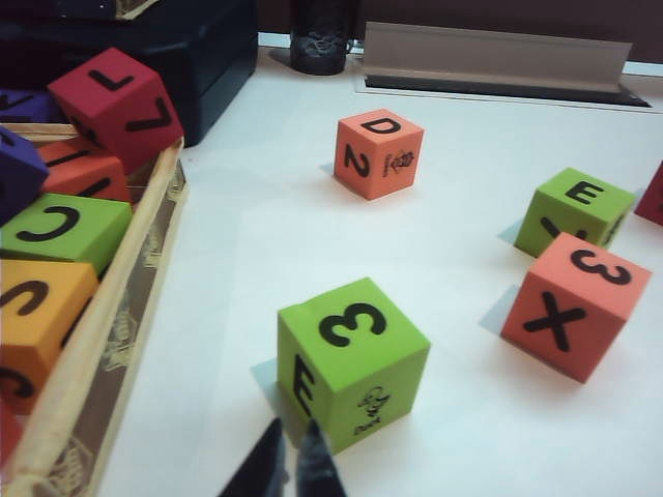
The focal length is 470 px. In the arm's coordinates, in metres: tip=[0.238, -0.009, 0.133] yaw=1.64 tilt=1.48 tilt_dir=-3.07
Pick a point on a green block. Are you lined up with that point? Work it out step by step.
Green block: pixel (353, 354)
Spot straight below the gripper: below the picture
Offset right in the picture: about 0.017 m
Offset up in the picture: about 0.080 m
Picture right, in the arm's axes = (cos(yaw), sin(yaw)) = (cos(1.64), sin(1.64)) = (-0.069, 0.998)
Picture up, in the arm's axes = (-sin(yaw), cos(yaw)) = (-0.998, -0.069)
Move = offset right * picture right + offset up * picture up = 0.017 * (-0.069, 0.998) + 0.080 * (-0.998, -0.069) = (-0.081, 0.011) m
Target = tip + move = (0.238, -0.009) + (-0.081, 0.011) = (0.157, 0.002) m
Distance to move = sqrt((-0.081)^2 + 0.011^2) = 0.082 m
Lined up (within 0.02 m)? 0.082 >= 0.02, so no
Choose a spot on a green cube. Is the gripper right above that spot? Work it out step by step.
Green cube: pixel (60, 227)
Spot straight below the gripper: below the picture
Offset right in the picture: about -0.135 m
Offset up in the picture: about 0.149 m
Picture right, in the arm's axes = (cos(yaw), sin(yaw)) = (cos(1.64), sin(1.64)) = (-0.069, 0.998)
Picture up, in the arm's axes = (-sin(yaw), cos(yaw)) = (-0.998, -0.069)
Move = offset right * picture right + offset up * picture up = -0.135 * (-0.069, 0.998) + 0.149 * (-0.998, -0.069) = (-0.139, -0.145) m
Target = tip + move = (0.238, -0.009) + (-0.139, -0.145) = (0.099, -0.154) m
Distance to move = sqrt((-0.139)^2 + (-0.145)^2) = 0.201 m
Lined up (within 0.02 m)? 0.201 >= 0.02, so no
